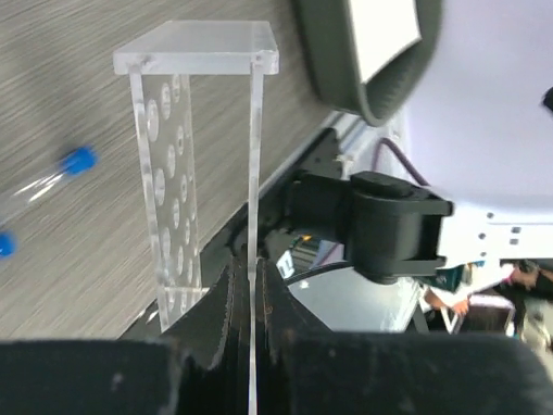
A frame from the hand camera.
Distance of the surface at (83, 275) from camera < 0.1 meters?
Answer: no
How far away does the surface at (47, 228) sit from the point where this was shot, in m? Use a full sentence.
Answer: The surface at (47, 228) sits 0.241 meters from the camera.
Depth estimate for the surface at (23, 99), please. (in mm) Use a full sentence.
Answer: The surface at (23, 99) sits 218 millimeters from the camera.
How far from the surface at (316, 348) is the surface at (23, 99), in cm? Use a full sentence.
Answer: Measured in 3D, the distance from the surface at (23, 99) to the surface at (316, 348) is 23.9 centimeters.
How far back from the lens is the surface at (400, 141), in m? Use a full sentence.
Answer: Relative to the camera, the surface at (400, 141) sits at a depth of 0.684 meters.
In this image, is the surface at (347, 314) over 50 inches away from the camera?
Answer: no
